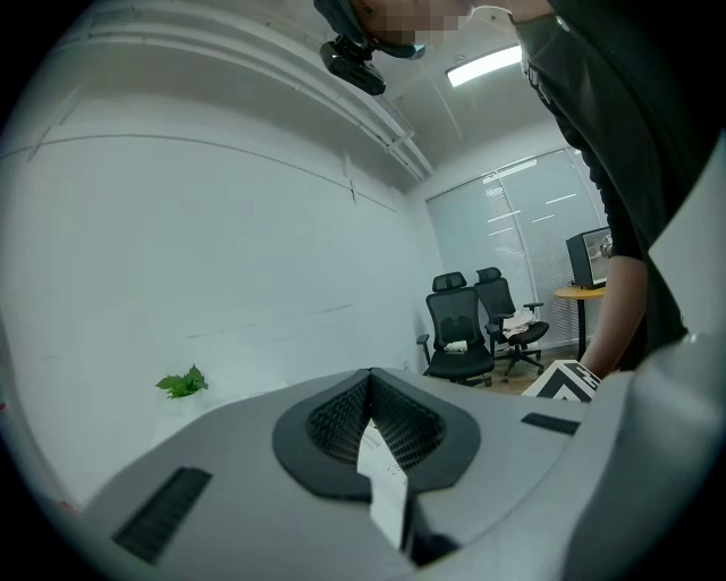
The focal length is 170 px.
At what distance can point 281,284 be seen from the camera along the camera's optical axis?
34.21 inches

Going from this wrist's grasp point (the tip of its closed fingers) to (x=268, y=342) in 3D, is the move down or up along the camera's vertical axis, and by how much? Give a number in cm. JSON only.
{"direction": "down", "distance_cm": 20.7}

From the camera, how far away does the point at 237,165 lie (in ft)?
2.41

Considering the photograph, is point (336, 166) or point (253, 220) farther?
point (336, 166)

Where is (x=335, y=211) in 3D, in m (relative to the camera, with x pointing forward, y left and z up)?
(1.244, 0.224, 0.600)

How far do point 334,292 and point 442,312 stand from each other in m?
1.10

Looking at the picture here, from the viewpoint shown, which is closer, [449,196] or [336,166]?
[336,166]

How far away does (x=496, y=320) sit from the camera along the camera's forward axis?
5.148 ft

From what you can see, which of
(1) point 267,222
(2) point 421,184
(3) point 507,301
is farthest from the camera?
(2) point 421,184

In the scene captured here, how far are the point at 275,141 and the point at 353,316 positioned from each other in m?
1.41

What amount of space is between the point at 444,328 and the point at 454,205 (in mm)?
1608

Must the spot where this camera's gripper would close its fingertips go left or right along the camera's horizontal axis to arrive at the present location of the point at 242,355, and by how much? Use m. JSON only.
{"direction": "left", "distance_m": 0.567}

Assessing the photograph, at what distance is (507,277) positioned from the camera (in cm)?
173.2

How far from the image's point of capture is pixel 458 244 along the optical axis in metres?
2.04

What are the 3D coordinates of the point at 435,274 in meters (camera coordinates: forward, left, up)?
(2.253, -0.973, 0.211)

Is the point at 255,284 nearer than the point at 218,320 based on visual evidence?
No

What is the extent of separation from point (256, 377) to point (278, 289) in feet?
1.48

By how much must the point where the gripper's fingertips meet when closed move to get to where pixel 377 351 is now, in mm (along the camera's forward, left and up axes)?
(1184, -93, -432)

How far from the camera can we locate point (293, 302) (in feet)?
2.95

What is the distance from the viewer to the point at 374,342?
1.30 meters

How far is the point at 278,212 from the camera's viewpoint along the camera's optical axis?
91.1 cm

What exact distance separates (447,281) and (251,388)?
1.80 meters

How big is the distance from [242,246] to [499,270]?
241.9 cm

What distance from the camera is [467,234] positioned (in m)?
1.95

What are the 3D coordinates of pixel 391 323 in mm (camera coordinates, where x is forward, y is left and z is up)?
(1489, -245, -308)

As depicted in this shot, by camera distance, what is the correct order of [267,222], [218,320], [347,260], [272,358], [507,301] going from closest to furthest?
[218,320] → [272,358] → [267,222] → [347,260] → [507,301]

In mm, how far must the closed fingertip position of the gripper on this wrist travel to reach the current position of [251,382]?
855
